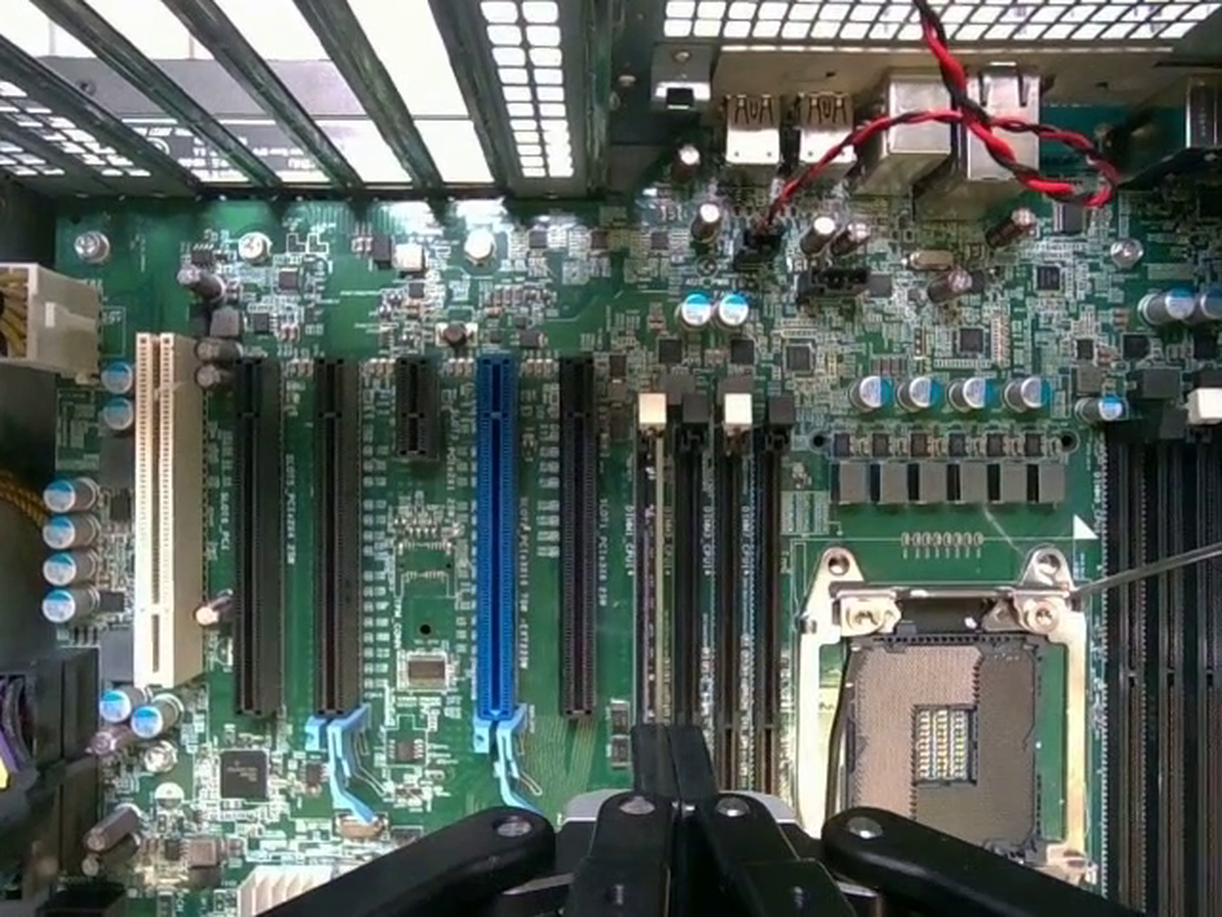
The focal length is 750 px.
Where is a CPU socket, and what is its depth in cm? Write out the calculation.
Location: (946, 709)
Edge pixels: (799, 713), (1085, 713)
Size in pixels = 1085 - 799 = 286 px
Real size ~ 7.7 cm
Distance = focal length * real size / size in pixels = 750 * 7.7 / 286 = 20.2 cm
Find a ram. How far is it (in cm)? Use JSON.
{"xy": [657, 554], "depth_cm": 19.3}
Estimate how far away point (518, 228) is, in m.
0.197
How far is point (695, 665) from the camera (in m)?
0.195
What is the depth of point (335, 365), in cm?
18.4
